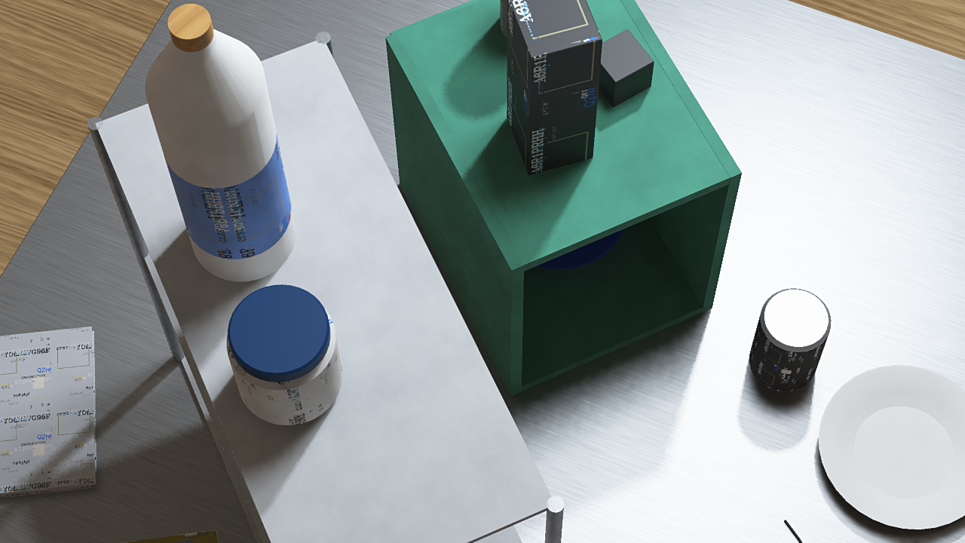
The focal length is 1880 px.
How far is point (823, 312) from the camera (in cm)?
196.2
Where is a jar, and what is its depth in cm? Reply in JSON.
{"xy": [284, 354], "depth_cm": 142.9}
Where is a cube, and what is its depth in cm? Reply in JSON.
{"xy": [624, 69], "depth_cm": 182.9}
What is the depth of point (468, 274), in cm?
199.0
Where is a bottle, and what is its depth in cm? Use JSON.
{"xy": [221, 148], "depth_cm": 138.0}
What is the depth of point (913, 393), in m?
2.03
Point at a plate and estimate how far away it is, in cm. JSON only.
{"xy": [898, 446], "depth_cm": 200.6}
